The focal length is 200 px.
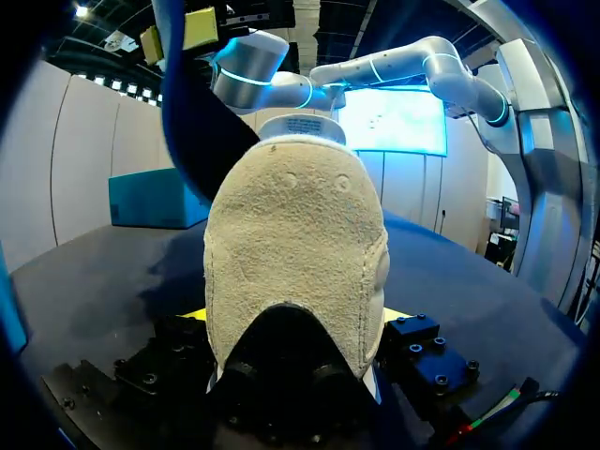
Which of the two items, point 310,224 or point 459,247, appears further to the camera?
point 459,247

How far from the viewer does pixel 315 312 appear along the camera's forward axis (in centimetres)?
6.5

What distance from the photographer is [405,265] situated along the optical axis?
262 mm

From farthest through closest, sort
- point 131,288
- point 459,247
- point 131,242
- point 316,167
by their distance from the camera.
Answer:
point 459,247 > point 131,242 > point 131,288 > point 316,167

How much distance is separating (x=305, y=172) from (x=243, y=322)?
59 mm

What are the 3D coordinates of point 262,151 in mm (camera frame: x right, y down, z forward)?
(-13, -30, 71)

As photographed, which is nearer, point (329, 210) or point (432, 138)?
point (329, 210)

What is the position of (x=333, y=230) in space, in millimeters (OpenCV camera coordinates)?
(13, 0, 70)

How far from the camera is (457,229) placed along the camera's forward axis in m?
1.994

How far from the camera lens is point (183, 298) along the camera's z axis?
0.164 meters

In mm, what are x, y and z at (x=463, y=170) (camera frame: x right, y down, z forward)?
(2101, -754, 1779)

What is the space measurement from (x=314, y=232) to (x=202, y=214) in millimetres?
486

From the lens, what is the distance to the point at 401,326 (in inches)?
3.13

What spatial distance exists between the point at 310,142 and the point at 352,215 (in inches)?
1.25

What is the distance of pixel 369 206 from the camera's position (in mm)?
74

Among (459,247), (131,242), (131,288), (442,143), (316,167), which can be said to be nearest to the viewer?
(316,167)

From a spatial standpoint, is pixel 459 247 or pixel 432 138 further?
pixel 432 138

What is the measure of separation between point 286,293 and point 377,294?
0.038 m

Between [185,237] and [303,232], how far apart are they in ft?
1.166

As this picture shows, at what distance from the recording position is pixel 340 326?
65mm

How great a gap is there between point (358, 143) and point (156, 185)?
1.726m

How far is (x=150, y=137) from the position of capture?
1693 mm

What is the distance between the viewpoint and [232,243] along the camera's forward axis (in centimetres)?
7.1
